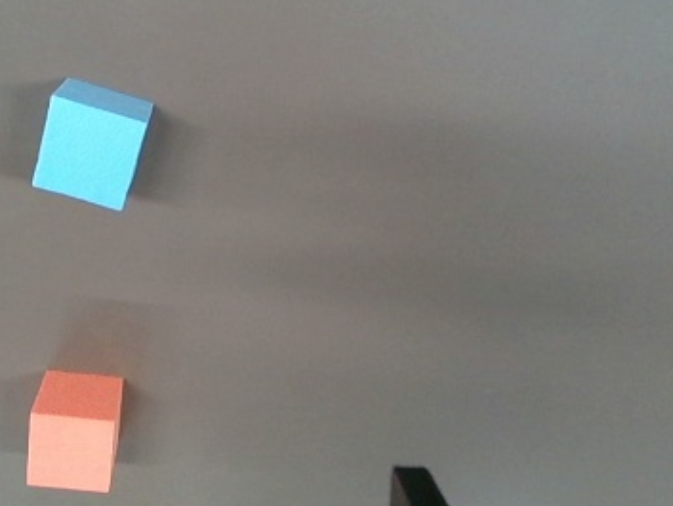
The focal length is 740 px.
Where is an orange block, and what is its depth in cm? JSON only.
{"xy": [79, 405], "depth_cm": 53.6}
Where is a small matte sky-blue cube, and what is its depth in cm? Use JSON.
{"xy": [96, 128], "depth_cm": 44.7}
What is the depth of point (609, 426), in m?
0.61
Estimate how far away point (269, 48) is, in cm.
49.4
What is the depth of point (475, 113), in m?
0.52
